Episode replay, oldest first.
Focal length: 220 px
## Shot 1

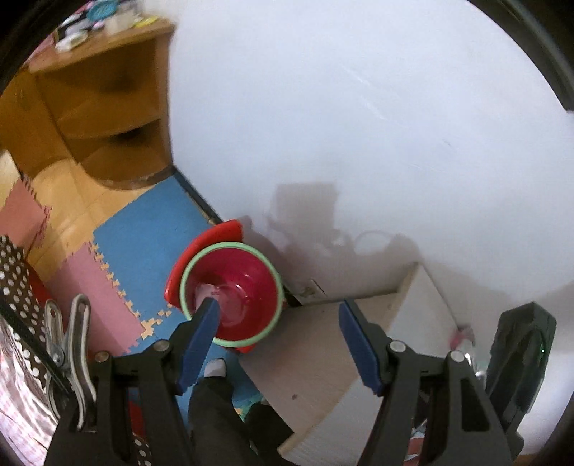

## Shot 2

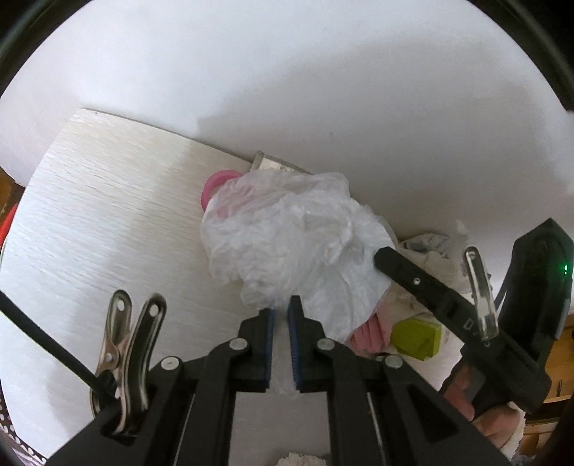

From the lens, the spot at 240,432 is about 17.0 cm away.
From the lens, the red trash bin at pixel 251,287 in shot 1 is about 68.3 cm away.
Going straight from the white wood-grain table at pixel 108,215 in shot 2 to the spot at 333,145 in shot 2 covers 22.0 cm.
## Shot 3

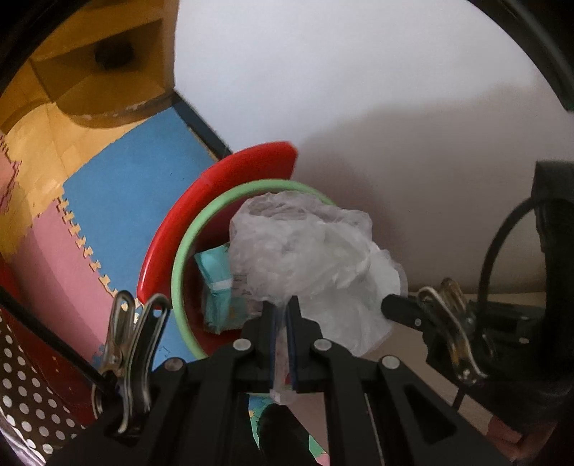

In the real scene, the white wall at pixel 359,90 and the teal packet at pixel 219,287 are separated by 31.0 cm, point to point.
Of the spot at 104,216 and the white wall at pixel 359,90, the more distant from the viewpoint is the spot at 104,216.
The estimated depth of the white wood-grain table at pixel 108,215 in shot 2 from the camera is 15.1 cm.
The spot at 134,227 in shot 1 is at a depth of 84.6 cm.
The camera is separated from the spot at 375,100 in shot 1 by 22.7 cm.
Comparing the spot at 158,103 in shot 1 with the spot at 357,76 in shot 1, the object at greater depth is the spot at 158,103 in shot 1.
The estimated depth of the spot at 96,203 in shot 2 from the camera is 14.7 cm.
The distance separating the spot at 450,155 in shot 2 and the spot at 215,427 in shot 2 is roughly 26.1 cm.
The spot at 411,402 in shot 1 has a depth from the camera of 4.3 cm.
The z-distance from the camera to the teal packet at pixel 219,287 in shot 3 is 24.7 cm.
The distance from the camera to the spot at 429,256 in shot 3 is 33.1 cm.
